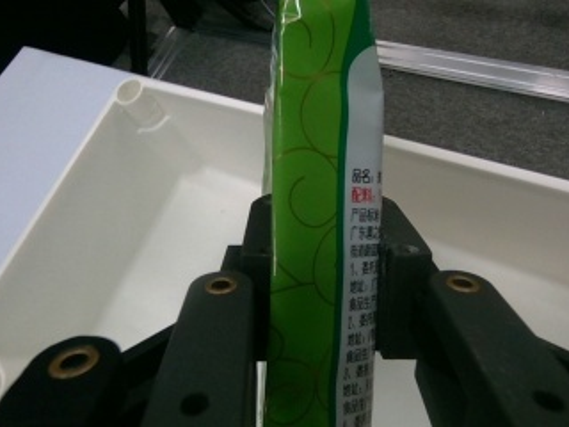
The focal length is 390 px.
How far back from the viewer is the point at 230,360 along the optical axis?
0.182 feet

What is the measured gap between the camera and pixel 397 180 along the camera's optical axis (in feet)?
0.606

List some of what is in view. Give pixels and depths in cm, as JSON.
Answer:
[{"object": "packet", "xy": [320, 161], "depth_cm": 7.6}]

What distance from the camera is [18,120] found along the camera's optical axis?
37.7 centimetres

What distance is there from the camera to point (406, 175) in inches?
6.97

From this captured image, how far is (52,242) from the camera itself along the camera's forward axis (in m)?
0.216

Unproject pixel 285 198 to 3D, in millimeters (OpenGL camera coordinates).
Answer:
(0, 3, -77)

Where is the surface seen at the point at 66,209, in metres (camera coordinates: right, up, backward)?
(-0.120, 0.002, -0.217)

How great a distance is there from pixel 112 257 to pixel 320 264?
21.4cm

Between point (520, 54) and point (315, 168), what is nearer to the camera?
point (315, 168)

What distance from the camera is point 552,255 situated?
6.97 inches

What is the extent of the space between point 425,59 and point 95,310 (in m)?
1.134

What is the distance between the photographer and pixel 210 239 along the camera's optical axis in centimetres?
26.4

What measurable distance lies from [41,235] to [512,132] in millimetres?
1065

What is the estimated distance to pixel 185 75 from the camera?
1338 mm

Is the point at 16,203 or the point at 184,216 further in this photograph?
the point at 16,203

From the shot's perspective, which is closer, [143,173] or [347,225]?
[347,225]

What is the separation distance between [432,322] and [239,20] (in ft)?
4.826
